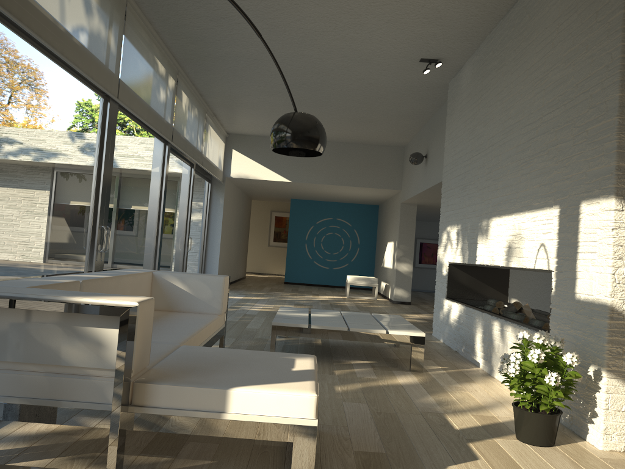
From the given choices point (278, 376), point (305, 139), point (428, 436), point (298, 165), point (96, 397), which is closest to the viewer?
point (96, 397)

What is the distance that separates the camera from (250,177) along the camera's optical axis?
10520mm

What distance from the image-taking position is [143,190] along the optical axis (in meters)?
5.92

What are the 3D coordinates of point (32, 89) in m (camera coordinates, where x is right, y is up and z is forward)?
(-1.80, 0.89, 3.49)

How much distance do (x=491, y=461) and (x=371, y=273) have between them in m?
11.4

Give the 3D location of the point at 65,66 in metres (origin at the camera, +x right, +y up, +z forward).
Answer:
(-1.78, 1.15, 3.89)

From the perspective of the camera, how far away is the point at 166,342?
2763 millimetres

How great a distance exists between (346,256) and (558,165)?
10.5 meters

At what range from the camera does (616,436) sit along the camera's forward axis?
273cm

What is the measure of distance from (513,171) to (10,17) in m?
3.54

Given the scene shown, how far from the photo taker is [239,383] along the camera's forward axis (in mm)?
2036

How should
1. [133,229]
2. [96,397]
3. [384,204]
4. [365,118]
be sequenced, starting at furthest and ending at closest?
1. [384,204]
2. [365,118]
3. [133,229]
4. [96,397]

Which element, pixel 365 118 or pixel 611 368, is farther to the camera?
pixel 365 118

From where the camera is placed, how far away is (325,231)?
45.7 feet

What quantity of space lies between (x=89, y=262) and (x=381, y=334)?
2.52 m

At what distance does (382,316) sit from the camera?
17.3 ft

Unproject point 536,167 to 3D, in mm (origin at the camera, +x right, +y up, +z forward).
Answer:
(1561, 422, 3777)

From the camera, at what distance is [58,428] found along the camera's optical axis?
8.07 ft

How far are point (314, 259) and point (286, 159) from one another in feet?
13.2

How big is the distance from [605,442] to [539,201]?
1578 millimetres

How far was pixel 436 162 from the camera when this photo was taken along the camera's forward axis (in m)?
7.65

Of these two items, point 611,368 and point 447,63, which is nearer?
point 611,368
